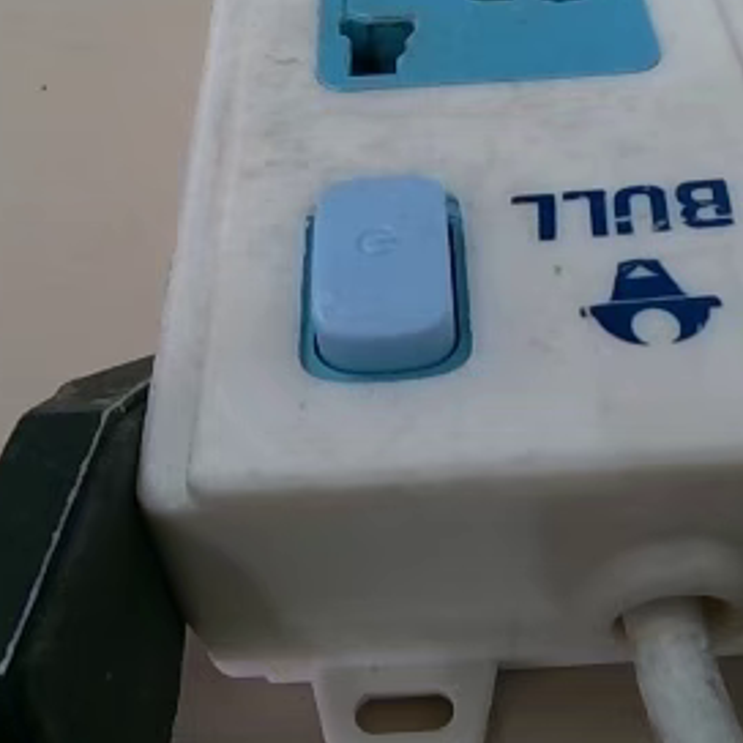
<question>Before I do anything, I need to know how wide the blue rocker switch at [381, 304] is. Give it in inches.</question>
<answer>0.4 inches</answer>
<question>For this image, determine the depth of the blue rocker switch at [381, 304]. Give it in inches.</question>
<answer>3.1 inches</answer>
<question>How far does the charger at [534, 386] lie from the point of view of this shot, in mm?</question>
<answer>76 millimetres</answer>
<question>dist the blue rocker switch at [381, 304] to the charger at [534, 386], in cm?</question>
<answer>1.2 centimetres</answer>
